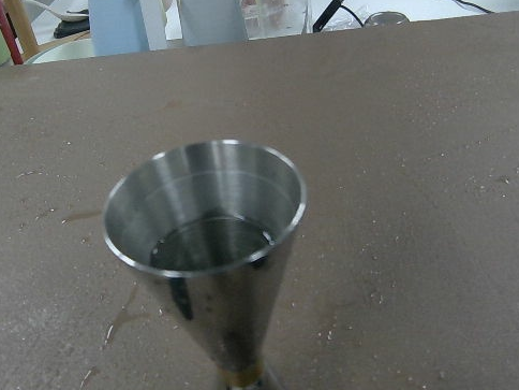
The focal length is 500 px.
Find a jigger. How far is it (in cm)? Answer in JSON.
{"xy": [204, 220], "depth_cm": 13.9}
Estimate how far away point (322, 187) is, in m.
0.292
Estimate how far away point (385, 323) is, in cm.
21.2
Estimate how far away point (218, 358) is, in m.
0.148
